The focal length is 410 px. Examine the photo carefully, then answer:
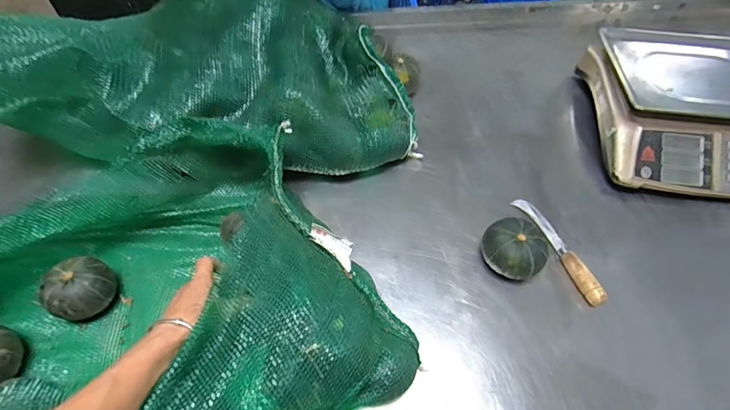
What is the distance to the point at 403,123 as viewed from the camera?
0.701 meters

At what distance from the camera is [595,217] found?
2.239 ft

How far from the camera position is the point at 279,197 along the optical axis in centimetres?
57.3

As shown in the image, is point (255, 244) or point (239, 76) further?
point (239, 76)

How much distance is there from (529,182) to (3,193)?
930 mm

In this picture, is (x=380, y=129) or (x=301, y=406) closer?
(x=301, y=406)

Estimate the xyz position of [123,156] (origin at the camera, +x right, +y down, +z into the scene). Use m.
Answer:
(-0.343, -0.068, 0.575)

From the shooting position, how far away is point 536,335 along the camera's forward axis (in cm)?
57.3

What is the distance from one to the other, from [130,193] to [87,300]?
0.153m

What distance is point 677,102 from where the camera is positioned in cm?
70.8

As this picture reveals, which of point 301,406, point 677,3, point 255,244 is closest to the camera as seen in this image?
point 301,406

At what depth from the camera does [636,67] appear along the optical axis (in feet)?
2.518

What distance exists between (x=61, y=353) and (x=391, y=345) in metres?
0.443

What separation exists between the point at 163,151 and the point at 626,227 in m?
0.752

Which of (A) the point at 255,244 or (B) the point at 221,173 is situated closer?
(A) the point at 255,244

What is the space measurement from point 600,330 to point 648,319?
7.5 cm

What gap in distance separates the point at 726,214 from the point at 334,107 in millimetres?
693

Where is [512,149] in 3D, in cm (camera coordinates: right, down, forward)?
(28.0, -10.4, 76.8)

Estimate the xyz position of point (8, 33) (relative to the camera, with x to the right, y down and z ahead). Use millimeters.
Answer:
(-533, -256, 606)

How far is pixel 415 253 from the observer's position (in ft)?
2.104

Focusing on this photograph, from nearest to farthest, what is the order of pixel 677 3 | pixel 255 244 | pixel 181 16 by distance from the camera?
pixel 255 244
pixel 181 16
pixel 677 3

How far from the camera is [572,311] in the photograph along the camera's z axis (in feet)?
1.937

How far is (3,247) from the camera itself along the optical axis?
52.9 centimetres
